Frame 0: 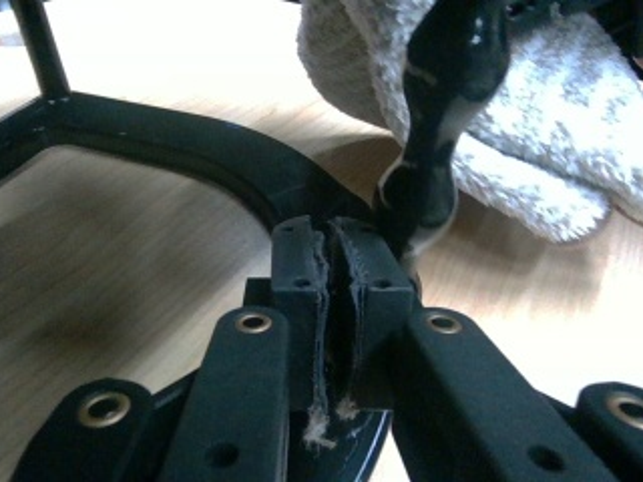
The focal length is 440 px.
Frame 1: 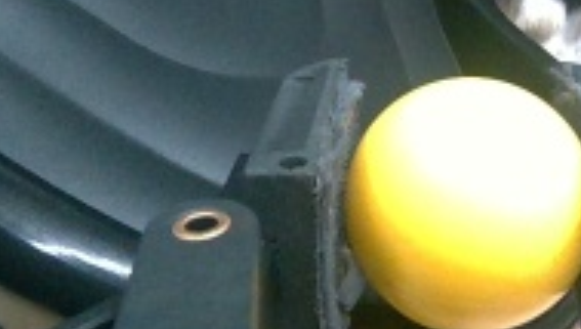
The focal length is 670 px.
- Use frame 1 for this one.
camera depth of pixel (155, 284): 6.7cm
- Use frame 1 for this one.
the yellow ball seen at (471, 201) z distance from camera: 8.1cm
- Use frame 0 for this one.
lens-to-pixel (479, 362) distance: 6.8cm
